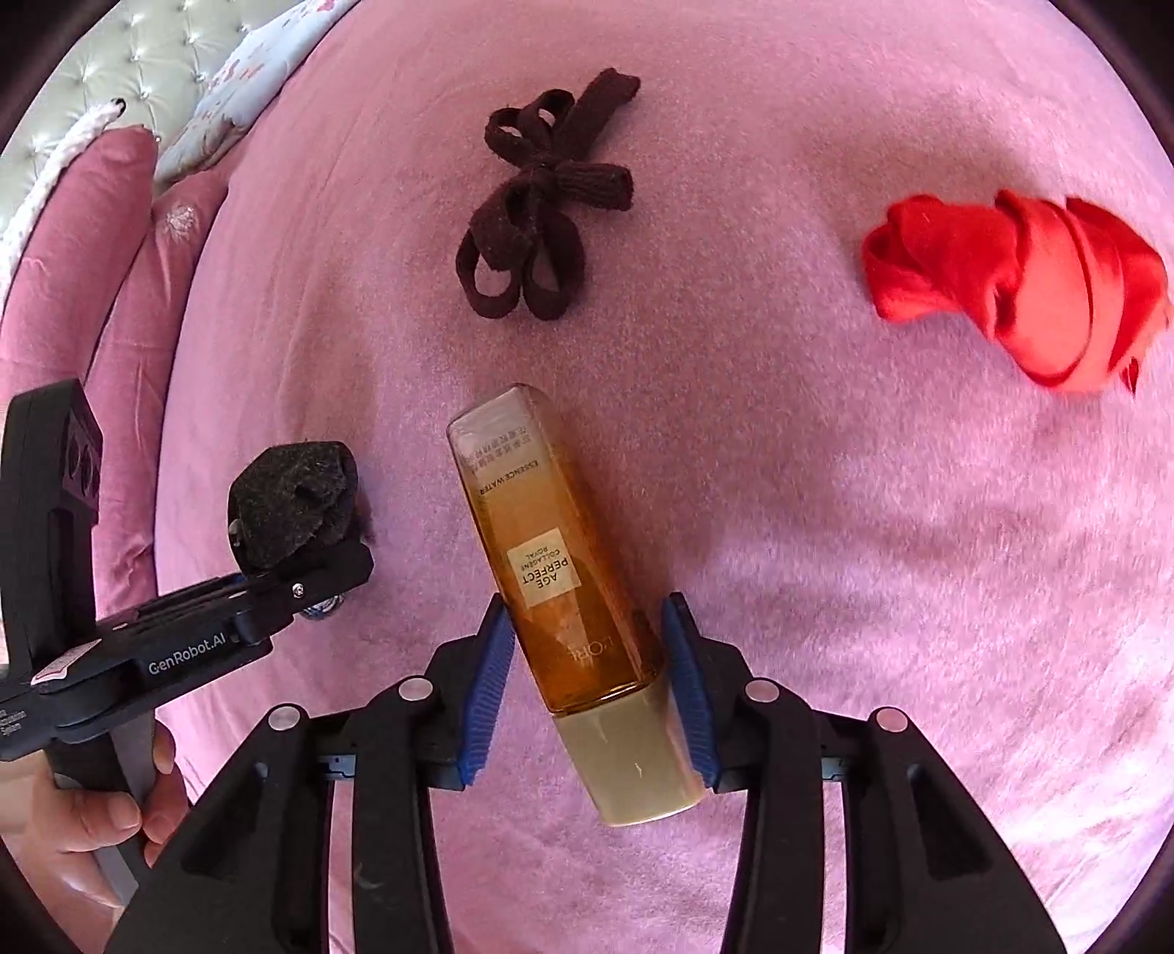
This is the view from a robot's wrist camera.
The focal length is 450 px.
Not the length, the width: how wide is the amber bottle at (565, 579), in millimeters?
28 millimeters
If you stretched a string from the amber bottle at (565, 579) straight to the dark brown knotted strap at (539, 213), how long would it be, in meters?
0.103 meters
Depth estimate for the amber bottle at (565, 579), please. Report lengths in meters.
0.101 meters
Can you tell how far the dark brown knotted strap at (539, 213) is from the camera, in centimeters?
11.4 centimeters
